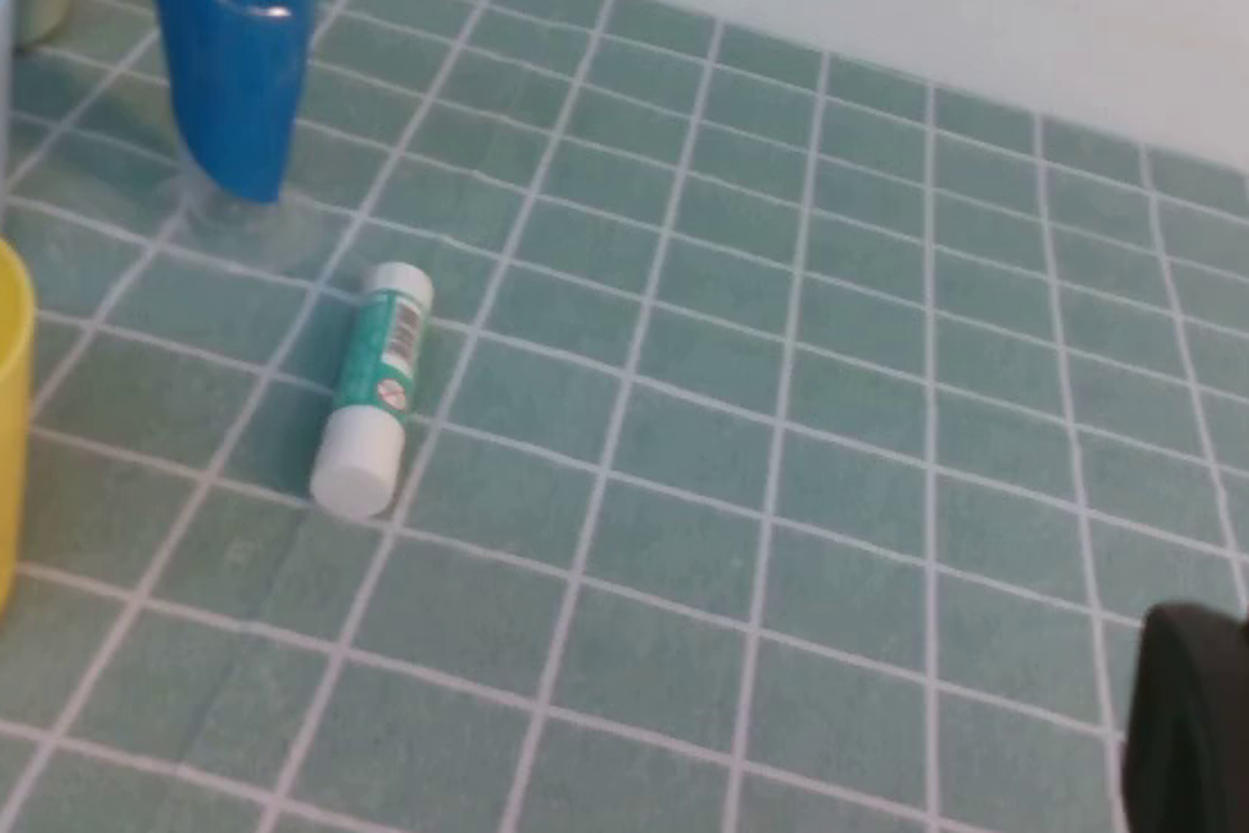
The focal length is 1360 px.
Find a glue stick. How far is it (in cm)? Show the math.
Pixel: (356, 469)
Edge pixels: (339, 383), (410, 397)
Size in pixels = √((410 − 339)² + (397 − 383)²) = 72 px
Real size ≈ 1.9 cm
Depth = focal length × real size / size in pixels = 1360 × 1.9 / 72 = 35.9 cm
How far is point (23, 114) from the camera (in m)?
0.446
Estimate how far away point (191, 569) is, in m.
0.331
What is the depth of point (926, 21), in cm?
61.1
